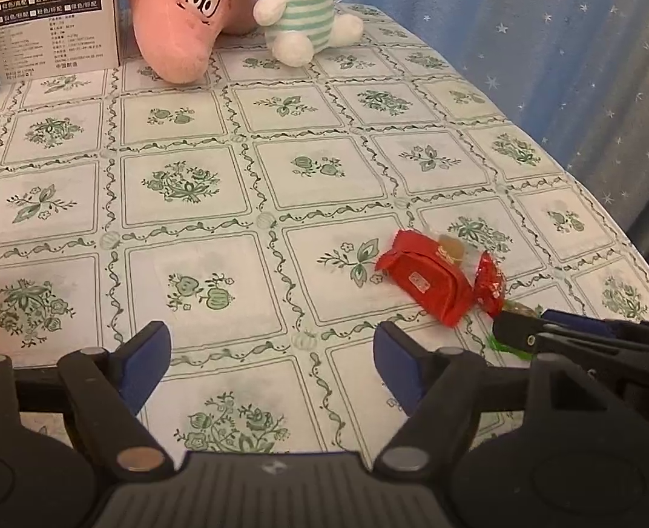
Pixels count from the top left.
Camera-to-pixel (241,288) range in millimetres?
259
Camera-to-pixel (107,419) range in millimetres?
69
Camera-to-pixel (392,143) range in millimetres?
373
